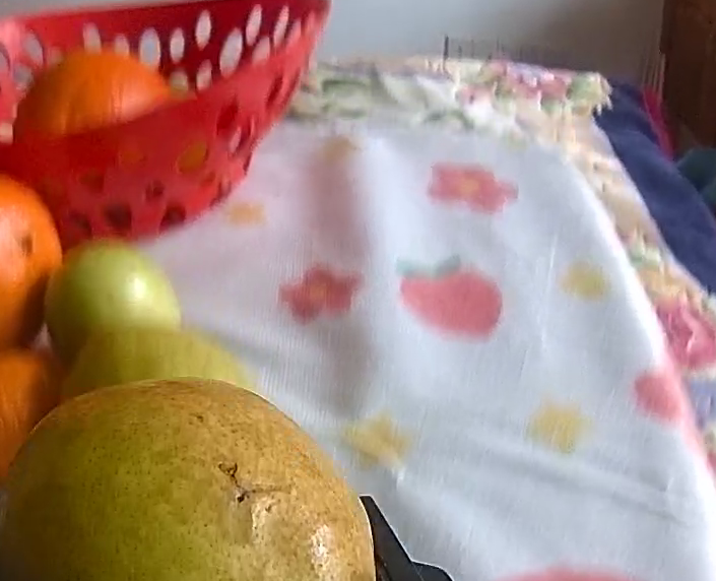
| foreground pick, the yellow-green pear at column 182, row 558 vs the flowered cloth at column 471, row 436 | yellow-green pear |
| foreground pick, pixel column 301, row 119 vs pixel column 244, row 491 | pixel column 244, row 491 |
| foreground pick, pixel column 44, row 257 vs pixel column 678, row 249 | pixel column 44, row 257 |
